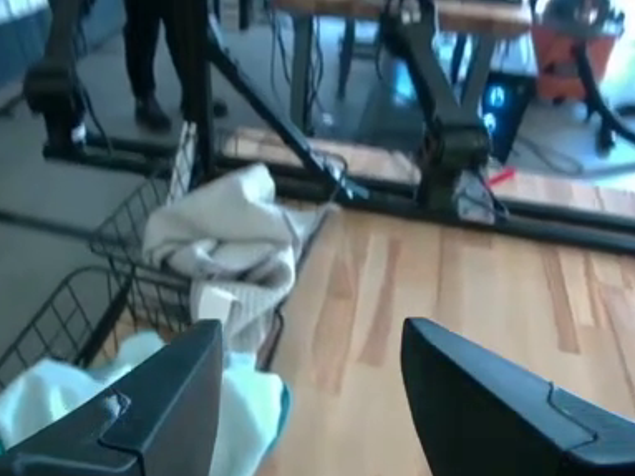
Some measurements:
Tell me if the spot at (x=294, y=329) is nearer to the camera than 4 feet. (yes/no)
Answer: Yes
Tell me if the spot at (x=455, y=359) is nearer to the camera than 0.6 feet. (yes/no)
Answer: Yes
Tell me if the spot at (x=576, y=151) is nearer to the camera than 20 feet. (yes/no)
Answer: Yes
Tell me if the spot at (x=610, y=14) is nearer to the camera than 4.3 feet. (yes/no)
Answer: No
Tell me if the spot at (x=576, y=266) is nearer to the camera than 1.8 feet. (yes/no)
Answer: No
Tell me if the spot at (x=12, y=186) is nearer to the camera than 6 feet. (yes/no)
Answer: No
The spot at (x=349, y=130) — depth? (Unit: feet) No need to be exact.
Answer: 7 feet
